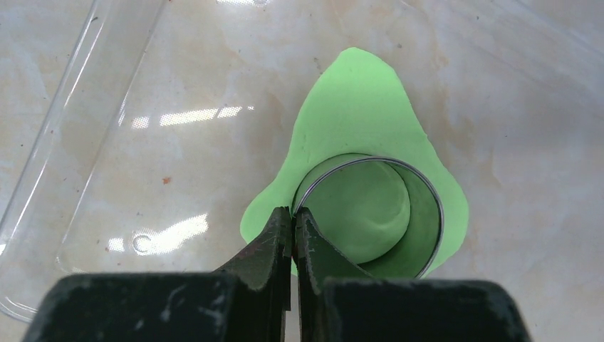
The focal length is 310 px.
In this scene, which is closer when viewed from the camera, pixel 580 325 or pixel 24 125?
pixel 24 125

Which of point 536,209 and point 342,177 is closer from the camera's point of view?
point 342,177

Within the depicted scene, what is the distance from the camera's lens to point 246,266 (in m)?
0.080

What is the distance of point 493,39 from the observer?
0.167 meters

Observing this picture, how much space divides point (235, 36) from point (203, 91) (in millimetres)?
32

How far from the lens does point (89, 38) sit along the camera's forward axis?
14.8 centimetres

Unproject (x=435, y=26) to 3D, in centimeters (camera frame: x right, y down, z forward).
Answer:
(7.1, -7.8, 16.3)

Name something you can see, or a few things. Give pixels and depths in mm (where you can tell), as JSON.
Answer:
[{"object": "clear plastic sheet", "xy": [43, 177]}, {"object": "round metal ring cutter", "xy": [441, 213]}, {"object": "dough", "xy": [360, 100], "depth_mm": 158}]

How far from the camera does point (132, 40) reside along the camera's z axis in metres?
0.150

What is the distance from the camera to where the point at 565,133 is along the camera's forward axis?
0.591 ft

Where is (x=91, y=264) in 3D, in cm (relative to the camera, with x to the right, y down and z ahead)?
(-11.4, 5.0, 16.5)

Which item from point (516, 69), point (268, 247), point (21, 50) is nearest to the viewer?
point (268, 247)

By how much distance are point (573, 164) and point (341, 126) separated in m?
0.147

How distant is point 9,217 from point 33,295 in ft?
0.144

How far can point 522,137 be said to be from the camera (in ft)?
0.583

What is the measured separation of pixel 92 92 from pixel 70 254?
0.284ft

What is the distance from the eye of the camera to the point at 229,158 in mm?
163

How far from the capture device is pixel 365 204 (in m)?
0.164
